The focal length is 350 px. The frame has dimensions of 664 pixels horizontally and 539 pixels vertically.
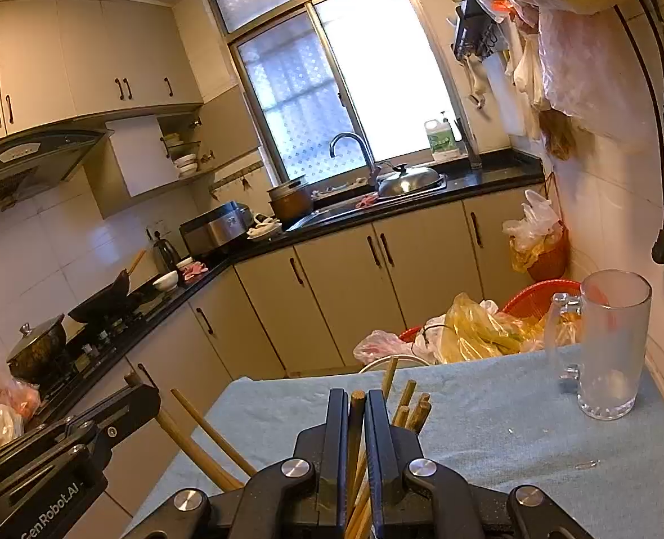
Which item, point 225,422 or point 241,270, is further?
point 241,270

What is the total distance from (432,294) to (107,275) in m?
1.53

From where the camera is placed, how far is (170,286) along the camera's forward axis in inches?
56.03

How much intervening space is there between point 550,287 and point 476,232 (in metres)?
0.54

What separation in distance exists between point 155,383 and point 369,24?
1.96 metres

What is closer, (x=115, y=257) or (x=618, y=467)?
(x=618, y=467)

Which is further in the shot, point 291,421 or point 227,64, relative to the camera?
point 227,64

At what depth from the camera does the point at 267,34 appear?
171.6cm

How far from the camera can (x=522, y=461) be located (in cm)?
26.7

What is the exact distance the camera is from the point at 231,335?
148.7 centimetres

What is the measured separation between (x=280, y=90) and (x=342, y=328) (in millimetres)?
1419

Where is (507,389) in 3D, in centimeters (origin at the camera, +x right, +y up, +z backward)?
(21.7, -14.4, -36.8)

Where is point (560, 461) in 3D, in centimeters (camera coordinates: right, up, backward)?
(22.5, -18.3, -24.4)

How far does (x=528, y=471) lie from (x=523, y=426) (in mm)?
62

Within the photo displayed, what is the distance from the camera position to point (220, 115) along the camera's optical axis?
1.84m

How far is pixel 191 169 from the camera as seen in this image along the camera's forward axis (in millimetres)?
1897

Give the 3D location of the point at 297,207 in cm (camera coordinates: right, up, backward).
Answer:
(-17.5, 31.6, -174.7)

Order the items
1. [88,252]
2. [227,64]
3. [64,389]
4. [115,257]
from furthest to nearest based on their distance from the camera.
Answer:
[227,64] → [115,257] → [88,252] → [64,389]

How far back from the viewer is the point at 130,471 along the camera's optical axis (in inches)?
32.75

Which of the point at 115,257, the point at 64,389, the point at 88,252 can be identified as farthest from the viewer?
the point at 115,257

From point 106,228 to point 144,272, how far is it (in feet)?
1.08

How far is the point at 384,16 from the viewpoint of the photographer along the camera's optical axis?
1.49 m

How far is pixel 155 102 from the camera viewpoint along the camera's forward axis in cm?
146.8
